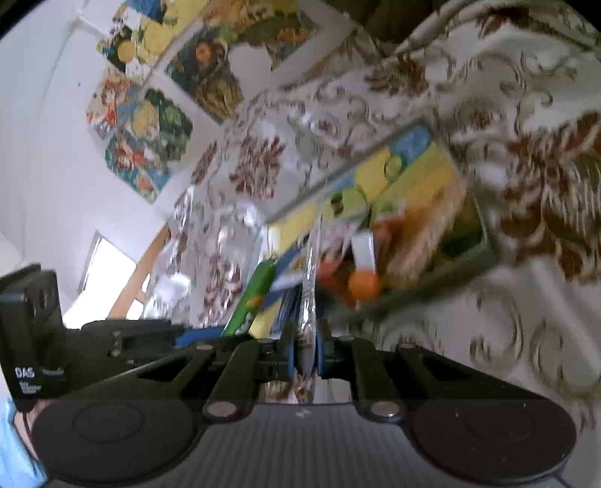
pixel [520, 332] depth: 5.6 inches
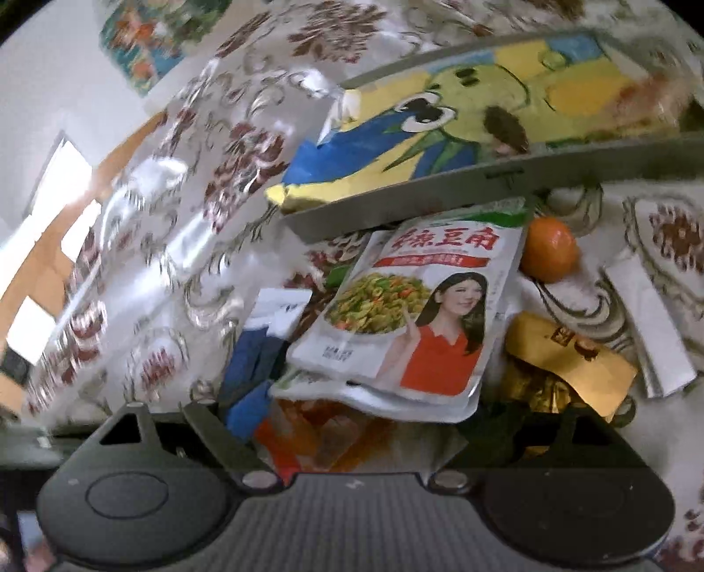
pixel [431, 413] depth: 4.2 inches
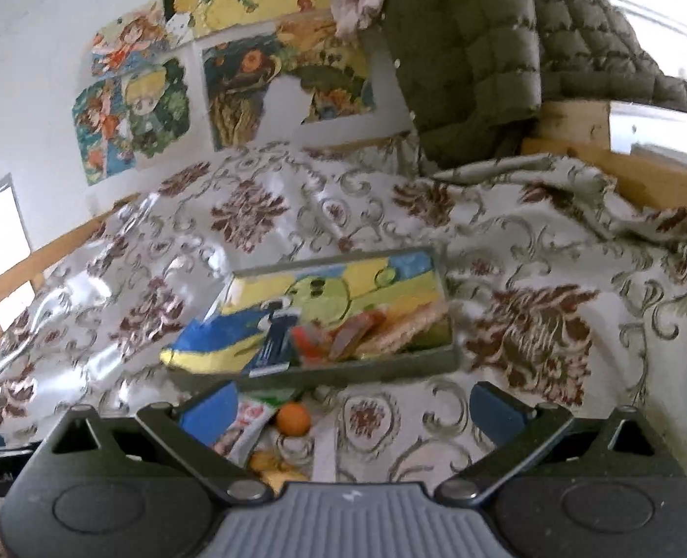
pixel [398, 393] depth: 13.3 inches
